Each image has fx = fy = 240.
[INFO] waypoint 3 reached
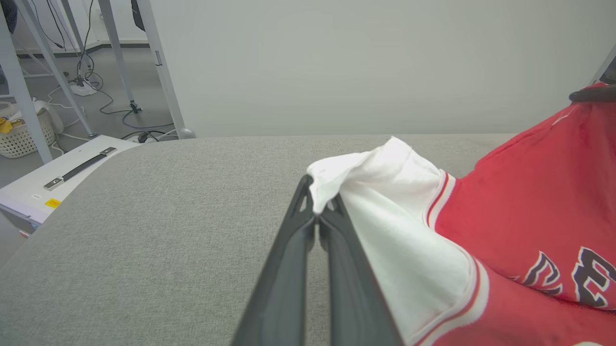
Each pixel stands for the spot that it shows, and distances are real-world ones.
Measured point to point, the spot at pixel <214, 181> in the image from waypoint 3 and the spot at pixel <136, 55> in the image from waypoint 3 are 249.8 cm apart.
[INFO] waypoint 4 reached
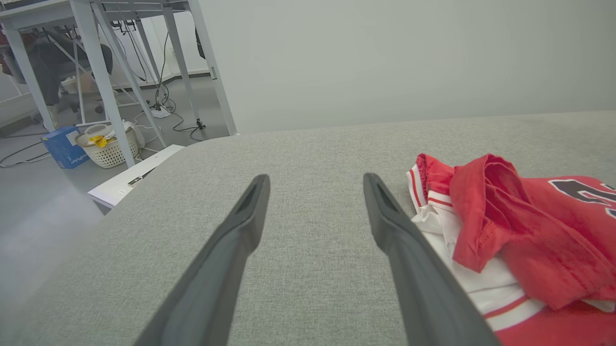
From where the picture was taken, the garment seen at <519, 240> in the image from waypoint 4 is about 15.5 cm away.
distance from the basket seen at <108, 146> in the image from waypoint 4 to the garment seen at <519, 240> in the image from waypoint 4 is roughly 133.4 cm
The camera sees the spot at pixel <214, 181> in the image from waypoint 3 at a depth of 30.4 cm.
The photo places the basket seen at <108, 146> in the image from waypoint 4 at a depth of 100.2 cm.
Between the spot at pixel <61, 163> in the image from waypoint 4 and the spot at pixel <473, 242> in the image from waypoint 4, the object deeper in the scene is the spot at pixel <61, 163> in the image from waypoint 4.
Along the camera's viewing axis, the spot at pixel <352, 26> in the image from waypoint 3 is 53.7 cm out.
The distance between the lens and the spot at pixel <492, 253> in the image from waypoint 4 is 14.5 cm.
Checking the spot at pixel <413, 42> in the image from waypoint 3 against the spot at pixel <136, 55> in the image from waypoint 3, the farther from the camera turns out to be the spot at pixel <136, 55> in the image from waypoint 3.
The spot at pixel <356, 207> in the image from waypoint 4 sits 24.8 cm from the camera.
